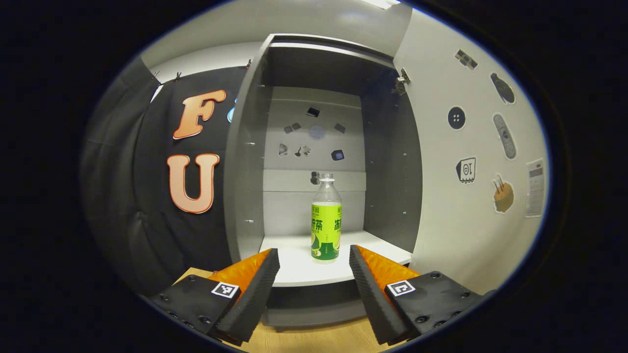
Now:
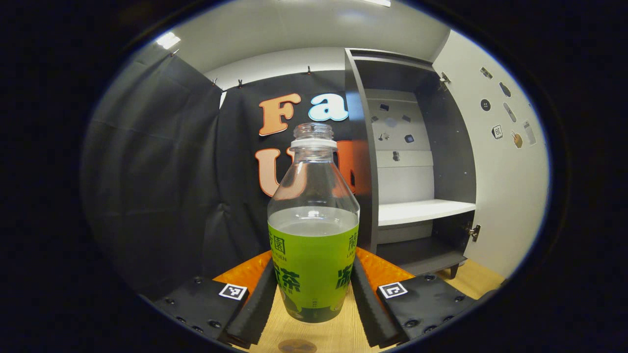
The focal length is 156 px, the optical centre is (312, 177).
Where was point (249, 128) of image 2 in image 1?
[169, 129]
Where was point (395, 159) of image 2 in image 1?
[314, 181]
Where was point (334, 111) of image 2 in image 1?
hidden
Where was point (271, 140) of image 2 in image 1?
[183, 145]
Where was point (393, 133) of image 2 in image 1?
[317, 147]
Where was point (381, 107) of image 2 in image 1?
[309, 112]
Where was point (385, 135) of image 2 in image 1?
[305, 149]
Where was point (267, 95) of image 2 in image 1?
[196, 91]
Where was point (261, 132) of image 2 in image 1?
[175, 135]
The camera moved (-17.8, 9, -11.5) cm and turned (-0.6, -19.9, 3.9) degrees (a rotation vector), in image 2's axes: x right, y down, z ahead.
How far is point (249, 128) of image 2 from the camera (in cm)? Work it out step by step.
Match in image 1: (169, 129)
Lens distortion: too large to triangulate
Depth ≈ 88.6 cm
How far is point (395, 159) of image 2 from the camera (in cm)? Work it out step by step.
Match in image 1: (314, 181)
Lens distortion: too large to triangulate
Depth ≈ 57.9 cm
